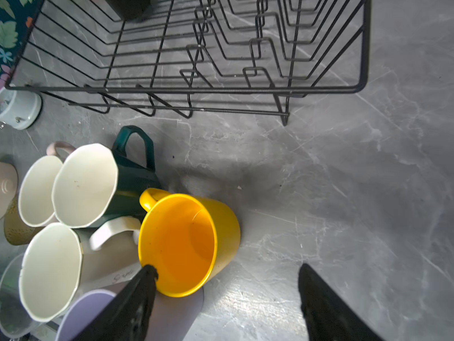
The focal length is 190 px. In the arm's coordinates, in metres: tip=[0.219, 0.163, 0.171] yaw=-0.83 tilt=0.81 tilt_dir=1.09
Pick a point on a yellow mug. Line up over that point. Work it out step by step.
Yellow mug: pixel (190, 230)
Spot straight below the gripper: (264, 243)
Offset right in the picture ≈ -0.097 m
Offset up in the picture ≈ 0.014 m
Picture right, in the arm's axes = (cos(yaw), sin(yaw)) = (cos(-0.83), sin(-0.83)) = (0.675, -0.738)
Picture up, in the arm's axes = (-sin(yaw), cos(yaw)) = (0.738, 0.675)
Move = offset right * picture right + offset up * picture up = -0.097 * (0.675, -0.738) + 0.014 * (0.738, 0.675) = (-0.055, 0.081) m
Goal = tip + move = (0.219, 0.163) + (-0.055, 0.081) = (0.164, 0.244) m
Distance to move = sqrt((-0.055)^2 + 0.081^2) = 0.098 m
Lined up before the move (within 0.02 m)? 0.098 >= 0.02, so no
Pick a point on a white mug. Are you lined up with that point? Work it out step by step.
White mug: pixel (63, 270)
Spot straight below the gripper: (264, 243)
Offset right in the picture ≈ -0.218 m
Offset up in the picture ≈ -0.026 m
Picture right, in the arm's axes = (cos(yaw), sin(yaw)) = (cos(-0.83), sin(-0.83)) = (0.675, -0.738)
Picture up, in the arm's axes = (-sin(yaw), cos(yaw)) = (0.738, 0.675)
Move = offset right * picture right + offset up * picture up = -0.218 * (0.675, -0.738) + (-0.026) * (0.738, 0.675) = (-0.166, 0.143) m
Goal = tip + move = (0.219, 0.163) + (-0.166, 0.143) = (0.053, 0.306) m
Distance to move = sqrt((-0.166)^2 + 0.143^2) = 0.219 m
Lined up (within 0.02 m)? 0.219 >= 0.02, so no
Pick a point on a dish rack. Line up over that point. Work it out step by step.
Dish rack: pixel (205, 58)
Spot straight below the gripper: (264, 243)
Offset right in the picture ≈ -0.082 m
Offset up in the picture ≈ 0.275 m
Picture right, in the arm's axes = (cos(yaw), sin(yaw)) = (cos(-0.83), sin(-0.83)) = (0.675, -0.738)
Picture up, in the arm's axes = (-sin(yaw), cos(yaw)) = (0.738, 0.675)
Move = offset right * picture right + offset up * picture up = -0.082 * (0.675, -0.738) + 0.275 * (0.738, 0.675) = (0.148, 0.246) m
Goal = tip + move = (0.219, 0.163) + (0.148, 0.246) = (0.367, 0.409) m
Distance to move = sqrt(0.148^2 + 0.246^2) = 0.287 m
Lined up before the move (within 0.02 m)? 0.287 >= 0.02, so no
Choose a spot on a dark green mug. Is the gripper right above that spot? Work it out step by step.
Dark green mug: pixel (101, 182)
Spot straight below the gripper: (264, 243)
Offset right in the picture ≈ -0.193 m
Offset up in the picture ≈ 0.069 m
Picture right, in the arm's axes = (cos(yaw), sin(yaw)) = (cos(-0.83), sin(-0.83)) = (0.675, -0.738)
Picture up, in the arm's axes = (-sin(yaw), cos(yaw)) = (0.738, 0.675)
Move = offset right * picture right + offset up * picture up = -0.193 * (0.675, -0.738) + 0.069 * (0.738, 0.675) = (-0.079, 0.189) m
Goal = tip + move = (0.219, 0.163) + (-0.079, 0.189) = (0.140, 0.352) m
Distance to move = sqrt((-0.079)^2 + 0.189^2) = 0.205 m
Lined up (within 0.02 m)? 0.205 >= 0.02, so no
